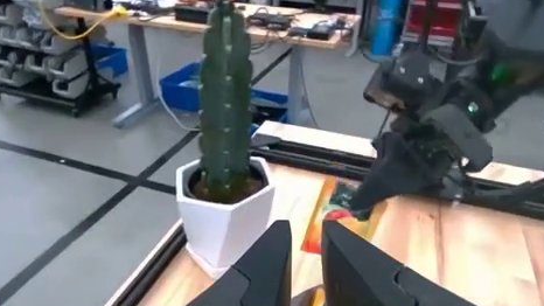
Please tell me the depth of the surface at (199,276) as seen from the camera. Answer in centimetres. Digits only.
54.5
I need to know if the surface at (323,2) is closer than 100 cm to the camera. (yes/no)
no
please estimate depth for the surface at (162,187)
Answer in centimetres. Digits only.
214.9
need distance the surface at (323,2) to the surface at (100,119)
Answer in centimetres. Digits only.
181.2
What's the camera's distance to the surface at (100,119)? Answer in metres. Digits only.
2.859
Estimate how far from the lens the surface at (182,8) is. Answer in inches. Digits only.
87.4
